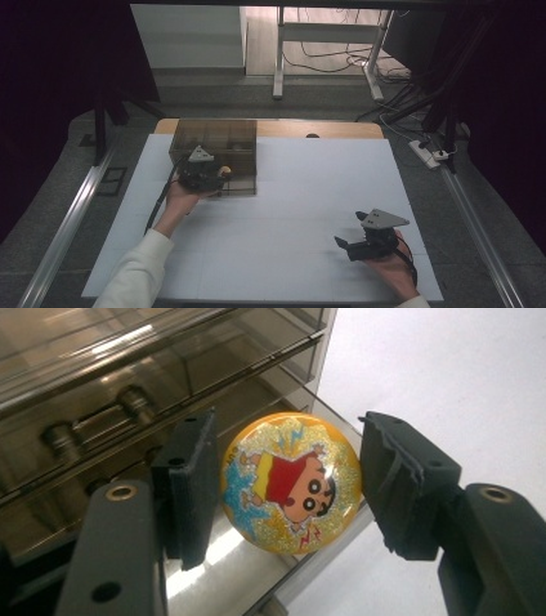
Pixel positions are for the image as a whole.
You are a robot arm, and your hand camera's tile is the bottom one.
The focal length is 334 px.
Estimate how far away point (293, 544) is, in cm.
10.4
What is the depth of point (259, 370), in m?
0.15
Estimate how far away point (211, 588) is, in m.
0.16
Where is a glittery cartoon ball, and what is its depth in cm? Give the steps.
Position in the image: (291, 484)
Endpoints: (291, 413), (291, 553)
Size in pixels = 553 − 413 = 140 px
Physical size ≈ 4.4 cm
Depth = focal length × physical size / size in pixels = 334 × 4.4 / 140 = 10.5 cm
